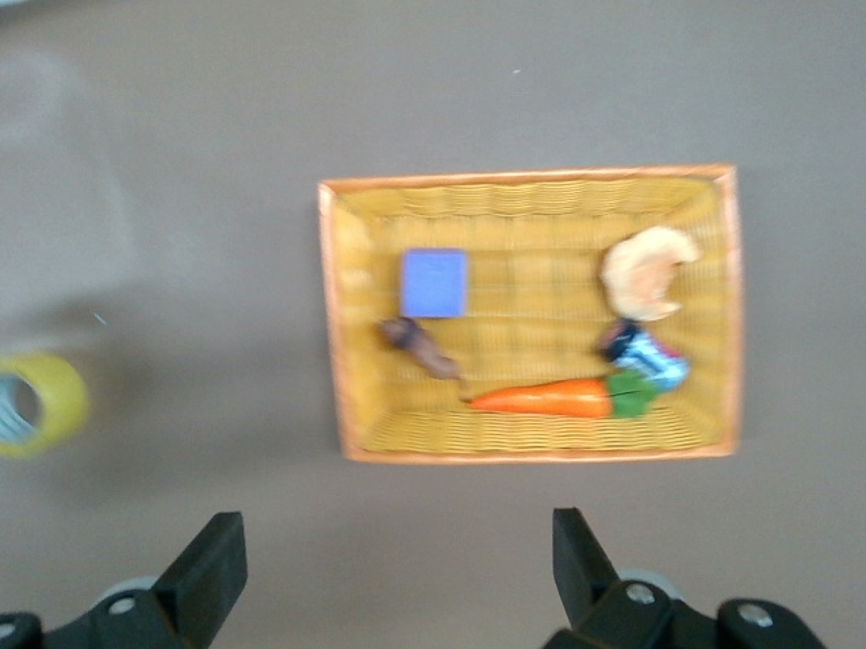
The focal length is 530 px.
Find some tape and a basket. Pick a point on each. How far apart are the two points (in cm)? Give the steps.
Tape: pixel (43, 391), depth ~ 56.6 cm
Basket: pixel (536, 230), depth ~ 55.6 cm
Gap in the image plane ~ 56.2 cm
Depth gap = 56.6 - 55.6 = 1.0 cm
Distance = sqrt(gap in the image plane**2 + depth gap**2) = sqrt(56.2**2 + 1.0**2) = 56.2 cm
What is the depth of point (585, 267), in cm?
56.0
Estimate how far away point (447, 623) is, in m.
0.612
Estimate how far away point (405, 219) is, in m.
0.556
